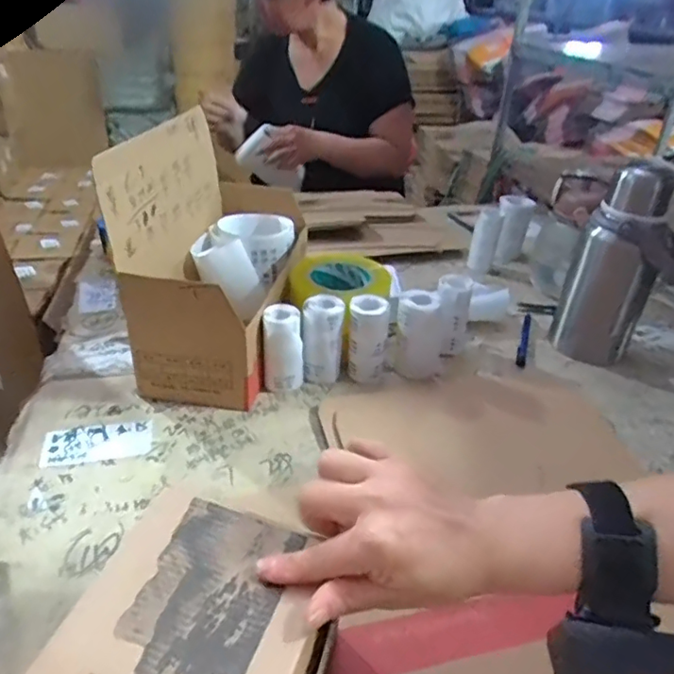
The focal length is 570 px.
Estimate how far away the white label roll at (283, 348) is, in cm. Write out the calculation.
Endpoints: (282, 303), (284, 392)
True size ≈ 9.8 cm
Apparent size = √((284 − 282)² + (392 − 303)²) = 89 px
Depth = focal length × true size / apparent size = 570 × 9.8 / 89 = 62.8 cm
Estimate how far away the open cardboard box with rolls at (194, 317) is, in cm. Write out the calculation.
Endpoints: (182, 112), (245, 411)
True size ≈ 36.6 cm
Apparent size = √((245 − 182)² + (411 − 112)²) = 306 px
Depth = focal length × true size / apparent size = 570 × 36.6 / 306 = 68.2 cm
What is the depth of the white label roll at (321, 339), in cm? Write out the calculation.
Endpoints: (325, 293), (318, 384)
True size ≈ 10.3 cm
Apparent size = √((325 − 318)² + (384 − 293)²) = 91 px
Depth = focal length × true size / apparent size = 570 × 10.3 / 91 = 64.5 cm
